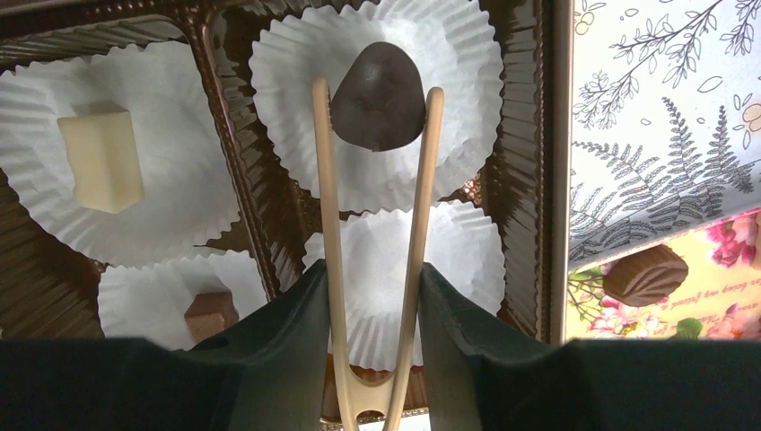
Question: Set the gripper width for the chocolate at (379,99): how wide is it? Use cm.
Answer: 2.9 cm

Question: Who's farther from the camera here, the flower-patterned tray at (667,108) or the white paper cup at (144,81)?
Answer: the flower-patterned tray

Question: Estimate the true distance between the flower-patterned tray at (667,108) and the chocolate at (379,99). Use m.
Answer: 0.136 m

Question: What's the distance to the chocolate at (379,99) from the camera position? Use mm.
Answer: 119 mm

